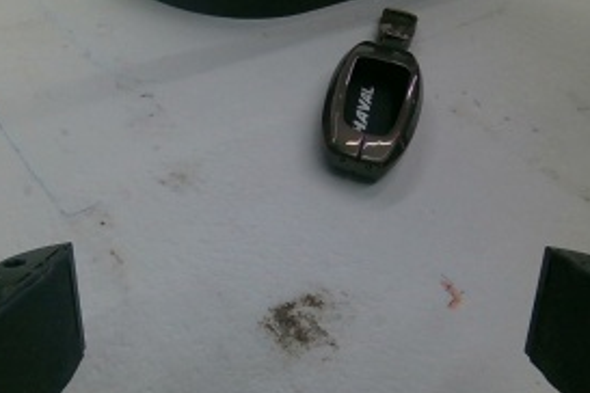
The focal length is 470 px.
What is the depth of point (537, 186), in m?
0.204
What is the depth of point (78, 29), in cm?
24.4
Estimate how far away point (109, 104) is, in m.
0.208
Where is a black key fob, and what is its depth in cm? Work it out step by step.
Location: (372, 102)
Edges: (332, 77), (421, 106)
Apparent span = √((421 − 332)² + (106 − 77)²) = 94 px
Physical span ≈ 4.1 cm
Depth = focal length × physical span / apparent span = 470 × 4.1 / 94 = 20.5 cm
